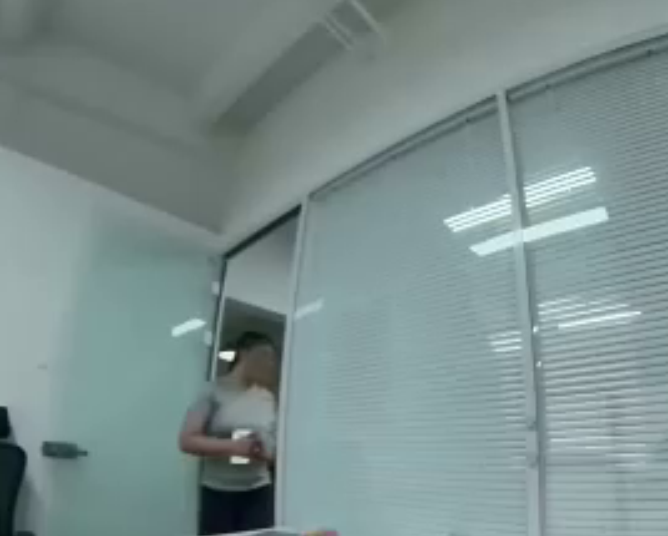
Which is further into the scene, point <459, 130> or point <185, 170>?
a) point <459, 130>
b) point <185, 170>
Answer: b) point <185, 170>
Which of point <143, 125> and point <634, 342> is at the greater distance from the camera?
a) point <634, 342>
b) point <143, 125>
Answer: b) point <143, 125>
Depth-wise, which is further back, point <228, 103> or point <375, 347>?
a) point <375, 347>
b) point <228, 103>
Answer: b) point <228, 103>
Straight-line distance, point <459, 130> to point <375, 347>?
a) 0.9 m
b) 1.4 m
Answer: a) 0.9 m
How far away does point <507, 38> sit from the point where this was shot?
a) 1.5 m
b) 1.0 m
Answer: a) 1.5 m
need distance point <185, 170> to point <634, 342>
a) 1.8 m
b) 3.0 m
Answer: b) 3.0 m
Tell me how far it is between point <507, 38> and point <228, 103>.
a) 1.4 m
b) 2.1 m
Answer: b) 2.1 m
